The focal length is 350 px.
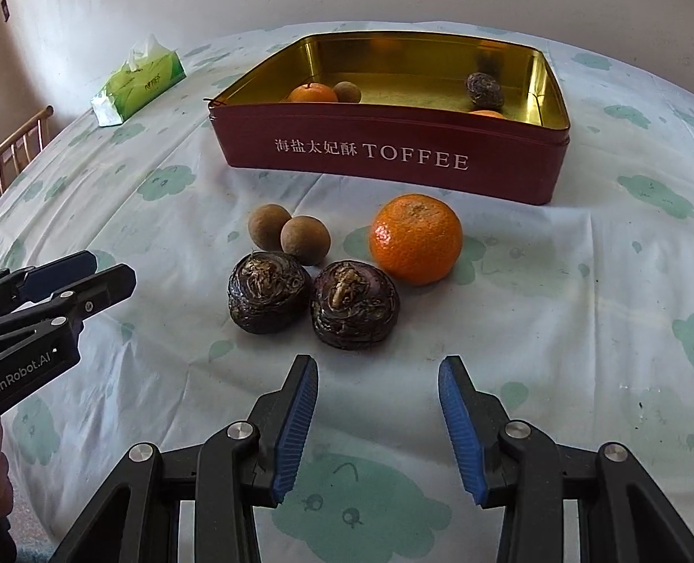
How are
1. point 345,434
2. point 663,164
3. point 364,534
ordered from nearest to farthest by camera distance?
point 364,534 → point 345,434 → point 663,164

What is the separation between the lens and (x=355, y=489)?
0.110m

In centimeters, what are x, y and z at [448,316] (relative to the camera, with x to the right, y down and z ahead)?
(4.4, 1.6, 14.6)

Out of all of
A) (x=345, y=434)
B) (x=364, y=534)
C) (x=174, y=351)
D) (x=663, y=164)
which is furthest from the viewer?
(x=663, y=164)

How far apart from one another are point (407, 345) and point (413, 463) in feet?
0.163

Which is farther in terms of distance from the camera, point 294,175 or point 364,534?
point 294,175

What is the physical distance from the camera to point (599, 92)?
0.267 m

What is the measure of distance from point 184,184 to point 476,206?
213 millimetres

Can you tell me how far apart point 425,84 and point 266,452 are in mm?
324

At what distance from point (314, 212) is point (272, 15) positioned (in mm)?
761

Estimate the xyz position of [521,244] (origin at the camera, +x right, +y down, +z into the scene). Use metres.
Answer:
(0.091, -0.019, 0.162)

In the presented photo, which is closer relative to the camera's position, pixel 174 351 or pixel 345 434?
pixel 345 434

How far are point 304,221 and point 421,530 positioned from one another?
14.0 centimetres

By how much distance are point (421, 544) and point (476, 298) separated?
108 mm

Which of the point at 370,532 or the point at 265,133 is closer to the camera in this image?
the point at 370,532

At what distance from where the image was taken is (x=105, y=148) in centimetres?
34.0

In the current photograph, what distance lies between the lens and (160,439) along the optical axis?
0.422 feet

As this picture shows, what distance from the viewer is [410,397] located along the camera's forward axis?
12.8 cm

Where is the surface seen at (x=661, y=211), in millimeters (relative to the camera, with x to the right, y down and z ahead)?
(215, -48, 160)

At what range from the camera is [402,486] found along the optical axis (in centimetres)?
10.8

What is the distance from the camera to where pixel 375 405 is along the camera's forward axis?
12.9 centimetres

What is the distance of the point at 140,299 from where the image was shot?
17.9 cm

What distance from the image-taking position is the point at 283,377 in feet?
0.462
